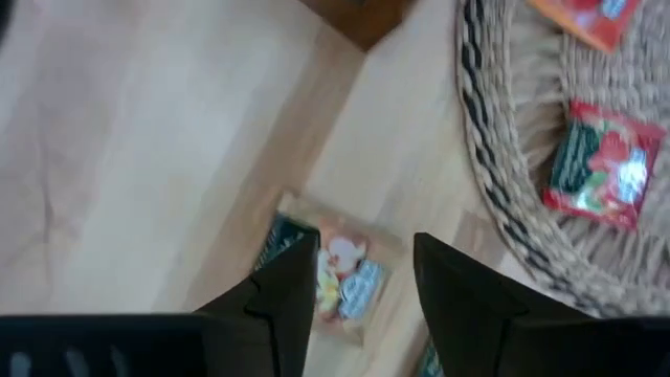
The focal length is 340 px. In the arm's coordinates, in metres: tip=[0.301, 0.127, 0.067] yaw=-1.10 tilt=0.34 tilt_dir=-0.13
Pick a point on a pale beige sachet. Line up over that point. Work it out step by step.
Pale beige sachet: pixel (337, 276)
Spot straight below the gripper: (329, 218)
Gap right in the image ≈ 0.004 m
Gap up in the image ≈ -0.034 m
Image right, in the arm's axes = (cos(yaw), sin(yaw)) = (cos(-1.10), sin(-1.10)) = (0.454, -0.891)
Image up, in the arm's axes = (-sin(yaw), cos(yaw)) = (0.891, 0.454)
Move = gap right * image right + gap up * image up = 0.004 * (0.454, -0.891) + (-0.034) * (0.891, 0.454) = (-0.028, -0.019) m
Goal = tip + move = (0.301, 0.127) + (-0.028, -0.019) = (0.273, 0.108) m
Distance to move = sqrt((-0.028)^2 + (-0.019)^2) = 0.034 m
Lined up before moving (within 0.02 m)? 0.034 >= 0.02, so no
